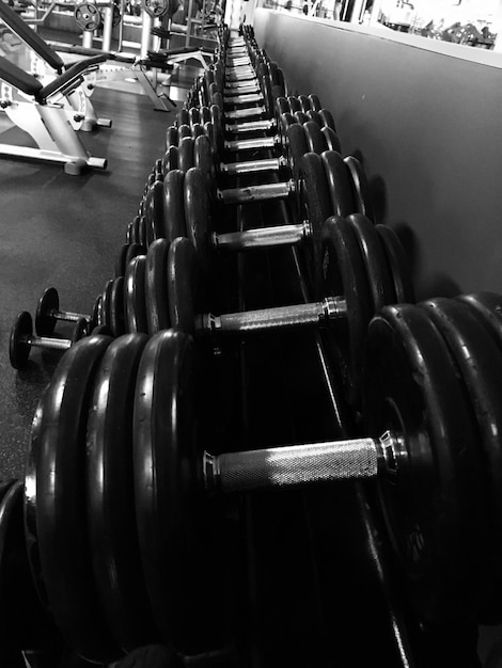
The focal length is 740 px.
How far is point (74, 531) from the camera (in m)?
0.48
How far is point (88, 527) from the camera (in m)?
0.48
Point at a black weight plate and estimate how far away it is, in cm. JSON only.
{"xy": [68, 502], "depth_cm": 48.1}
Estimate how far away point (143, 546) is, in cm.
47.5
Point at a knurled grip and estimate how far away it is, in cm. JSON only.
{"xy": [297, 464], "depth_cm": 60.0}
